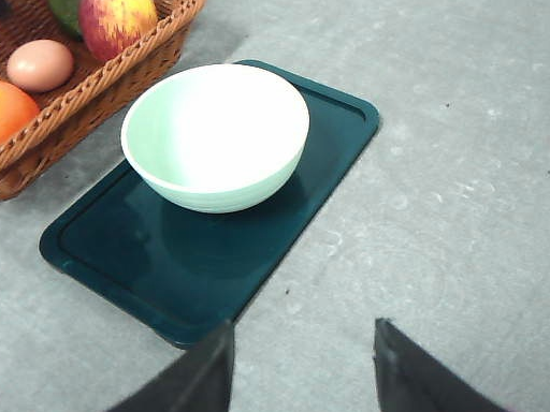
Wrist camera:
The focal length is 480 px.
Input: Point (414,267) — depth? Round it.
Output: That's 34cm.
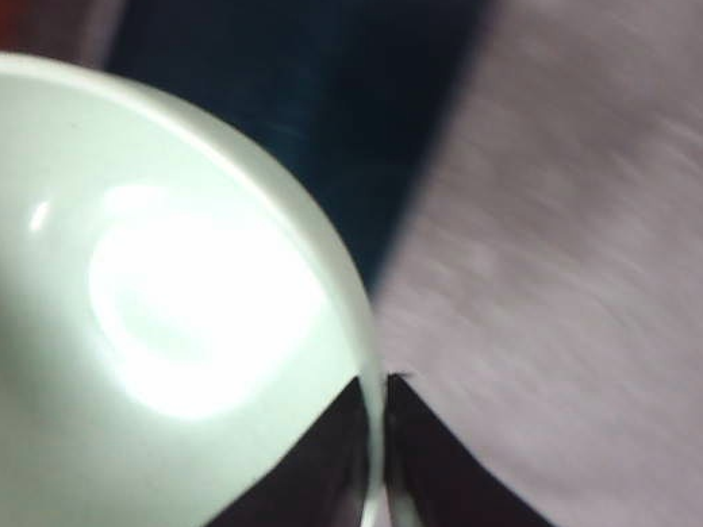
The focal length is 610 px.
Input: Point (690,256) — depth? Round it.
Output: That's 25cm.
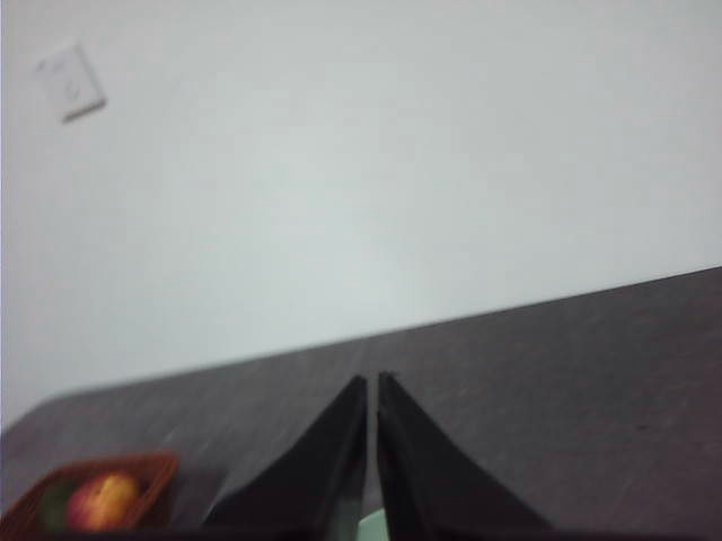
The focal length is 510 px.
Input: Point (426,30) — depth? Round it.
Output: That's 66cm.
